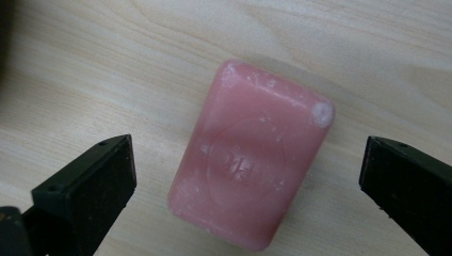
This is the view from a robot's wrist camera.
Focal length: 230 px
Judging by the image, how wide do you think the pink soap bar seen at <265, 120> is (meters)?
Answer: approximately 0.051 meters
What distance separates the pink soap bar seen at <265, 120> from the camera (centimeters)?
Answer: approximately 9.4 centimeters
